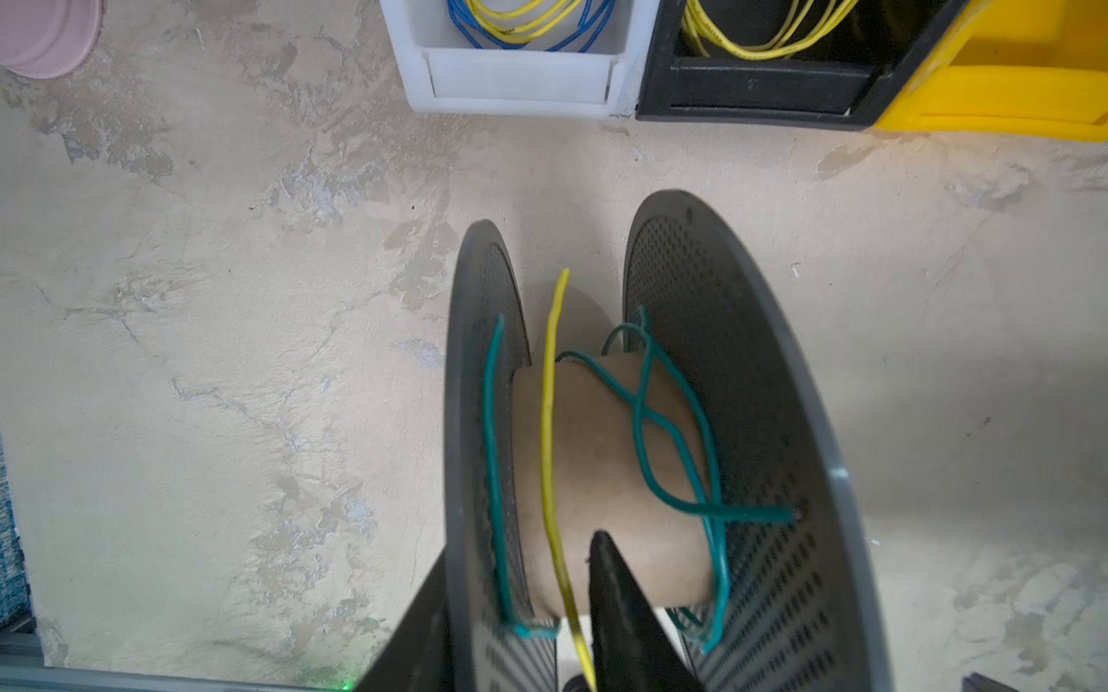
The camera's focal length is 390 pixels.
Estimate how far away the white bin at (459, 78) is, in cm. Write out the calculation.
True span ≈ 12.0 cm
Edges: (396, 59), (645, 59)
Span in the image = 645 − 396 = 249 px
Depth = focal length × true span / span in the image = 390 × 12.0 / 249 = 18.8 cm
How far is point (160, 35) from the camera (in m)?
0.240
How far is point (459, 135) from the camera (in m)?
0.238
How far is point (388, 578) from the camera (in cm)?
28.7
